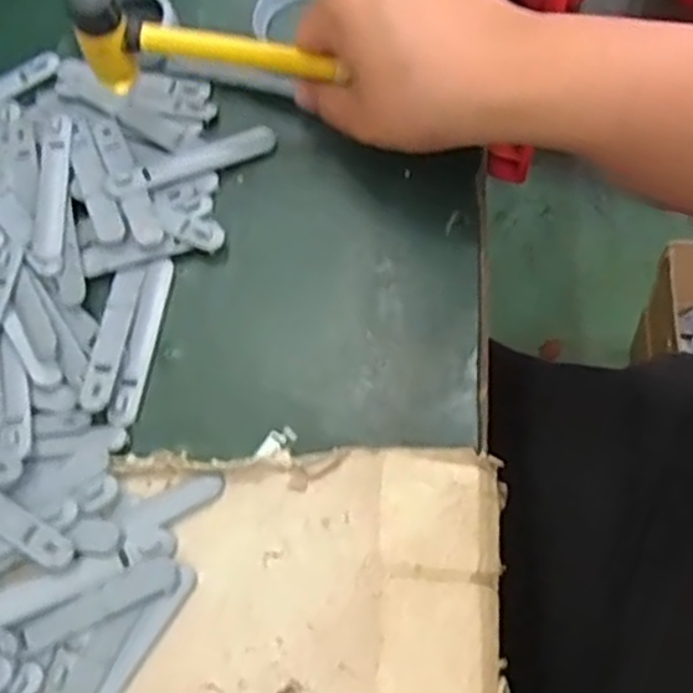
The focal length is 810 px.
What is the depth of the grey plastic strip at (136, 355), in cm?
41.0
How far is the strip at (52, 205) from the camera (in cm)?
43.8
